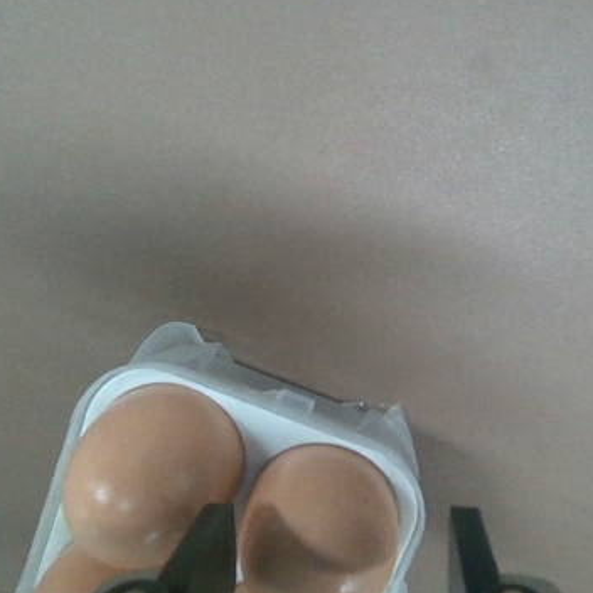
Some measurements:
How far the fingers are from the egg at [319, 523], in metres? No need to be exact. 0.01
